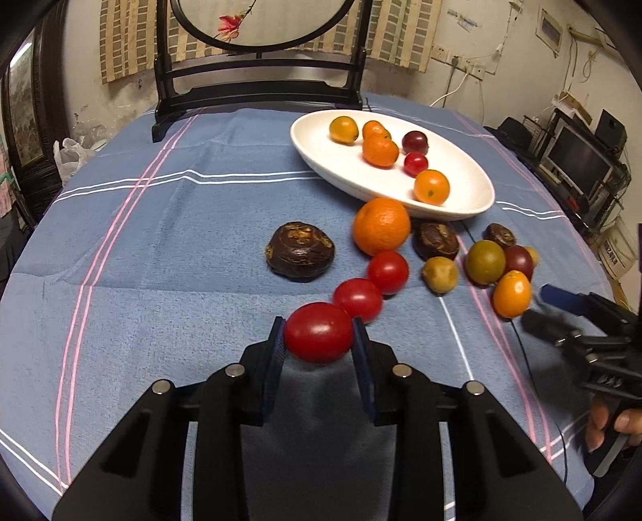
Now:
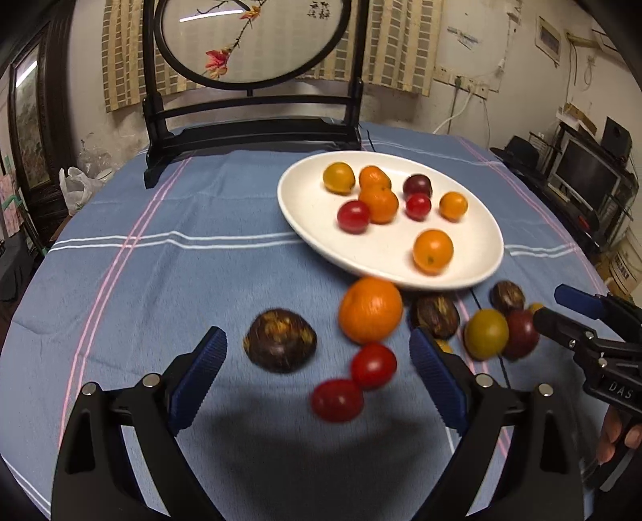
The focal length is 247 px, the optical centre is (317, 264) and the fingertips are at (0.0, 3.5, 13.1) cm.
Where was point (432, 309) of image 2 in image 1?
[435, 231]
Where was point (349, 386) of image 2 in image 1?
[369, 284]
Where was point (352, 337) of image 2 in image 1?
[365, 250]
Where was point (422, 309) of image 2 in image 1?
[426, 231]
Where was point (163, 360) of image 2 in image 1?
[181, 275]
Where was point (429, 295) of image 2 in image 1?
[431, 222]
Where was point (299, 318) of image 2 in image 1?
[318, 230]
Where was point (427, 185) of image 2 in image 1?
[424, 140]
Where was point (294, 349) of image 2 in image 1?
[317, 251]
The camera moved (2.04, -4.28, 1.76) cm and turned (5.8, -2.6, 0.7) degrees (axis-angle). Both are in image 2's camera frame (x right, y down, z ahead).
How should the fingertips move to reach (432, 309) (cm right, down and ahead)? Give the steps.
Same point in image 1: (435, 231)
Lens distortion: too large to triangulate
Depth ≈ 16.4 cm
Right of the camera ≈ 8.4 cm
Down from the camera ≈ 3.3 cm
Offset = (right, down, depth) - fingertips = (8.4, 3.3, 16.4) - (0.0, 3.5, 13.1) = (8.4, -0.2, 3.3) cm
Would the fingertips close on that exact spot? no
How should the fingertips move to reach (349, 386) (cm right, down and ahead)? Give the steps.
Same point in image 1: (369, 284)
Lens distortion: too large to triangulate
Depth ≈ 12.5 cm
Right of the camera ≈ 1.8 cm
Down from the camera ≈ 6.8 cm
Offset = (right, down, depth) - fingertips = (1.8, 6.8, 12.5) - (0.0, 3.5, 13.1) = (1.8, 3.3, -0.6) cm
Would the fingertips close on that exact spot? no
